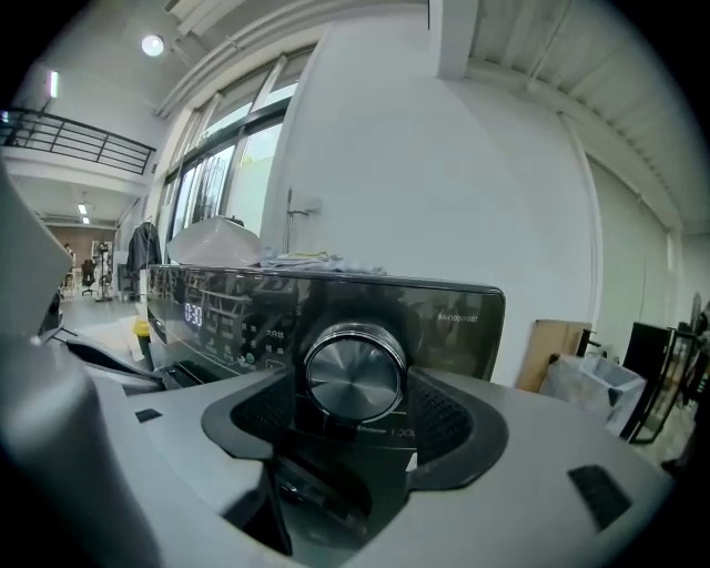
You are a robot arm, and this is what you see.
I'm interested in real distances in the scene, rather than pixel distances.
The Euclidean distance from pixel (265, 283) to pixel (395, 298) measures 9.6 cm.
Seen from the camera, pixel (326, 313) lies at a depth of 11.1 cm.
Seen from the camera, pixel (359, 189) lies at a depth of 83.2 cm.
Pixel (395, 298) appears at a camera distance of 10.4 cm.
